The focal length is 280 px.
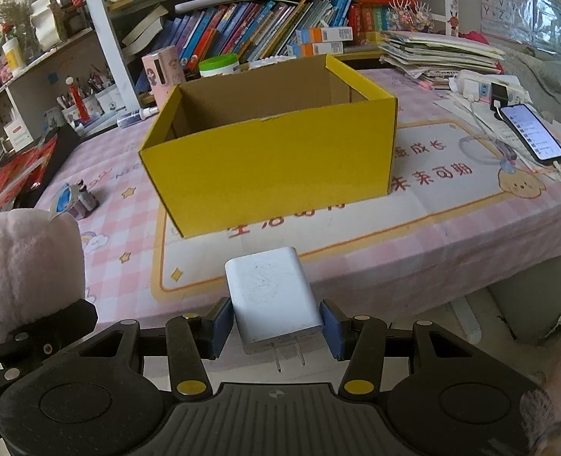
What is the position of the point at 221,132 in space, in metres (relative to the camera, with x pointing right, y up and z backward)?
(-0.051, 0.083, -0.234)

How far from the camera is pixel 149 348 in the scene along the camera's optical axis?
0.084m

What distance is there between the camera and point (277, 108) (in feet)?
1.436

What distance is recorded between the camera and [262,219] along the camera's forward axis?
31.8 centimetres

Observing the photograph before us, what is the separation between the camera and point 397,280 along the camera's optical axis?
28.2 centimetres

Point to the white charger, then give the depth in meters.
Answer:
(272,292), 0.135 meters

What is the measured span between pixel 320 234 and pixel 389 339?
211 mm

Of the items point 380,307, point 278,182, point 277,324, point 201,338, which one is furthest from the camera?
point 380,307

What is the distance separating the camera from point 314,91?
1.400 ft

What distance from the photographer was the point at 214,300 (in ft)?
0.841

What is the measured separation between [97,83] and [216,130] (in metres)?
0.840

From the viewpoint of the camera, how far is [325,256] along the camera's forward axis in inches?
10.81

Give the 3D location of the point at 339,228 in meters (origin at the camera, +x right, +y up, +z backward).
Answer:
(0.062, 0.000, -0.297)

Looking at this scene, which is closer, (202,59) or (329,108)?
(329,108)

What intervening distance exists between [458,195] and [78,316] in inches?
15.26

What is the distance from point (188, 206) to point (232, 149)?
82 millimetres

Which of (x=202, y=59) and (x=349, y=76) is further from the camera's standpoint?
(x=202, y=59)

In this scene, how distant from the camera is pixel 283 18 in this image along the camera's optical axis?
0.638 m
